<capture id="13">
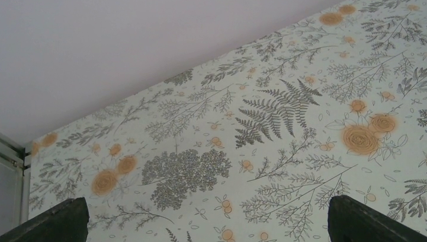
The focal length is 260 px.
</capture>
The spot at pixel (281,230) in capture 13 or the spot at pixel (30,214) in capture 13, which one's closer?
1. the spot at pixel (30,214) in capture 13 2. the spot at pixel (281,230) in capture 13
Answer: 2
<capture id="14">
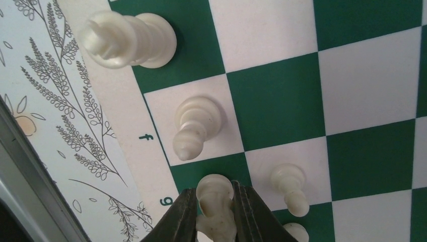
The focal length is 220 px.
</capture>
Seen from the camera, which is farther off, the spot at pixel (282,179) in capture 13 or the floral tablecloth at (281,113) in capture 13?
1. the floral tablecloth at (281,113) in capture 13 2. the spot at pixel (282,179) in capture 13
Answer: 1
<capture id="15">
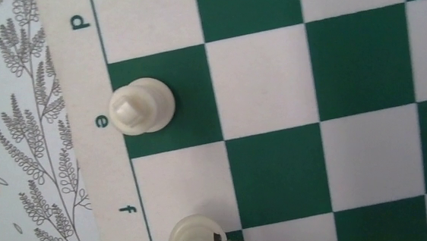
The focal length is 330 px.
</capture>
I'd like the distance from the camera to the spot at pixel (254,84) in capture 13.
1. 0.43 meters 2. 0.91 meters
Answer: 1
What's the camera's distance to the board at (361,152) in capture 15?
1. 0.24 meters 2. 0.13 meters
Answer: 2
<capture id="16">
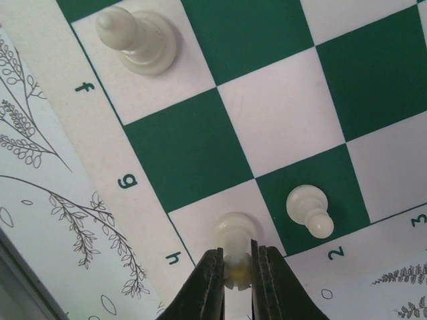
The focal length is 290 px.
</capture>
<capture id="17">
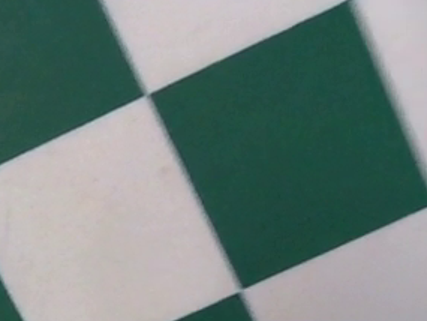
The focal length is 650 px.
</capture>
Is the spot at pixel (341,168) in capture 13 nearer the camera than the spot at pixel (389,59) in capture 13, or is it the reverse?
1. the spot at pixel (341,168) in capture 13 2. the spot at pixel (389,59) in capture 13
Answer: 1
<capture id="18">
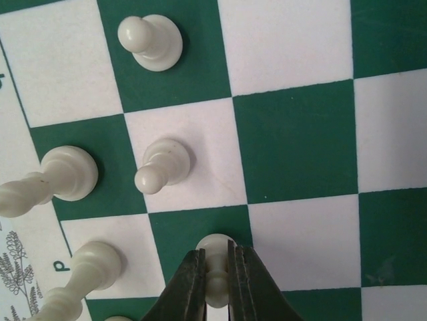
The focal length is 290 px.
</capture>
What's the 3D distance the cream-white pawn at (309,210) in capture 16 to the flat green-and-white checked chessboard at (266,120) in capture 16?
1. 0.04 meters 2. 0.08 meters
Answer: 1
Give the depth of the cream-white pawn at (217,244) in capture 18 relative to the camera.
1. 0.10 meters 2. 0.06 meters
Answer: 1
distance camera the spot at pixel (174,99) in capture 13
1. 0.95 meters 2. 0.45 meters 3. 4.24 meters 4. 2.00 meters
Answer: 2
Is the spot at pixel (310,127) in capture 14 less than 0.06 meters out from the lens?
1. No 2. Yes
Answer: 1
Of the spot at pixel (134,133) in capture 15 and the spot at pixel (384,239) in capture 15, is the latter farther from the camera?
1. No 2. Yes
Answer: 2
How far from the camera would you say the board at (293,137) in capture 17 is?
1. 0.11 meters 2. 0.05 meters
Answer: 1
